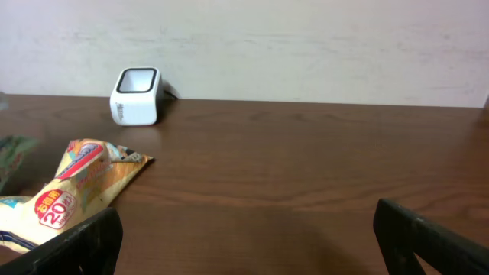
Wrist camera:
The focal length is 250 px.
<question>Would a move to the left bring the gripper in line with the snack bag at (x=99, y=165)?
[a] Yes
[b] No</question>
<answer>a</answer>
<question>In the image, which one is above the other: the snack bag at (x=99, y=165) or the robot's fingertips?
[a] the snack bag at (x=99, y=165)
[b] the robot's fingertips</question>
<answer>a</answer>
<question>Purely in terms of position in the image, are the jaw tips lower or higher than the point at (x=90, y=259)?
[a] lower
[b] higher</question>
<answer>b</answer>
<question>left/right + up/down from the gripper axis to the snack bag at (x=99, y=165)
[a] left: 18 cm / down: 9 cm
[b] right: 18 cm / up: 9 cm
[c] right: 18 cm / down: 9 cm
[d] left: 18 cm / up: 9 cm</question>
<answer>a</answer>
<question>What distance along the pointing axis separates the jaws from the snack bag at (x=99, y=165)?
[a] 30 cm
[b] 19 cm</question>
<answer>b</answer>
